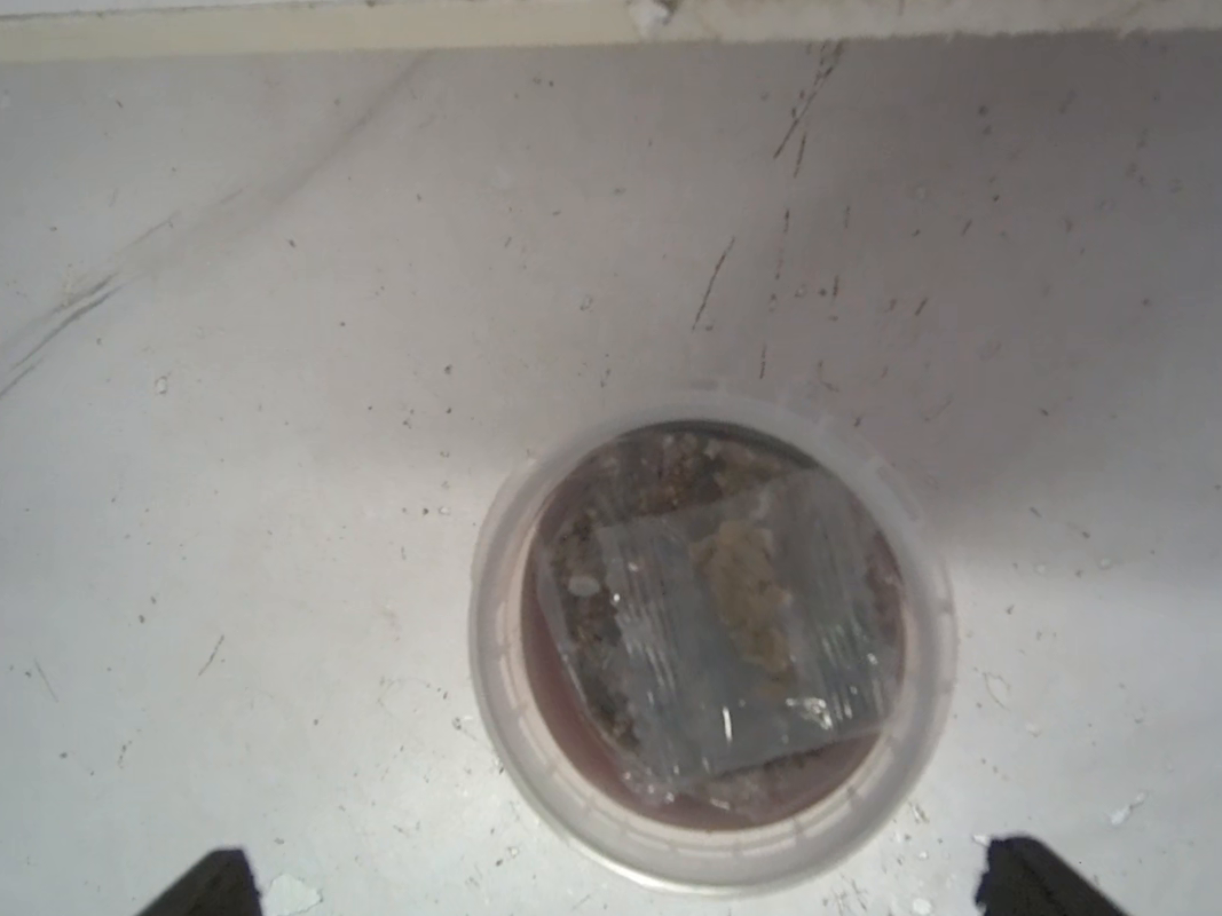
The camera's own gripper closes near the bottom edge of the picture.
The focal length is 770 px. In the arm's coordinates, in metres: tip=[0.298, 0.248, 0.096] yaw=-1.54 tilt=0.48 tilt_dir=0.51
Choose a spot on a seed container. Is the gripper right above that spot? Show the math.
Seed container: at (711, 655)
Spot straight below the gripper: (653, 802)
Gap right in the image ≈ 0.009 m
Gap up in the image ≈ 0.022 m
Image right, in the arm's axes = (cos(yaw), sin(yaw)) = (cos(-1.54), sin(-1.54)) = (0.031, -1.000)
Image up, in the arm's axes = (-sin(yaw), cos(yaw)) = (1.000, 0.031)
Move = gap right × image right + gap up × image up = 0.009 × (0.031, -1.000) + 0.022 × (1.000, 0.031) = (0.022, -0.008) m
New position = tip + move = (0.298, 0.248) + (0.022, -0.008) = (0.320, 0.240) m
Length of the move = √(0.022² + (-0.008)²) = 0.023 m
Lined up (within 0.02 m)? 0.023 ≥ 0.02, so no
